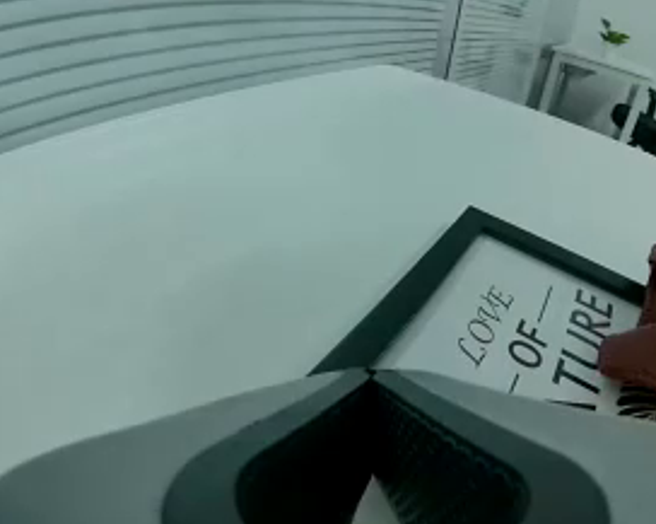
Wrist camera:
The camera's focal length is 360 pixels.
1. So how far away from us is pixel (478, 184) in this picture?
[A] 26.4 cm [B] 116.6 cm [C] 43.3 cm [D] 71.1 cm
A
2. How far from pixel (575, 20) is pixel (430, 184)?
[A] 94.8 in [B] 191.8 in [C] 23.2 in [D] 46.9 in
A
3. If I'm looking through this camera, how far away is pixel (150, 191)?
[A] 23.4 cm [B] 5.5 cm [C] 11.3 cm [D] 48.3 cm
A
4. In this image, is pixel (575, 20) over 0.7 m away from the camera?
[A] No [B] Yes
B
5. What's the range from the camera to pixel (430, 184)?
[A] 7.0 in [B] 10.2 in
B
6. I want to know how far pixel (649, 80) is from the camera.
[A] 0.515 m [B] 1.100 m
B
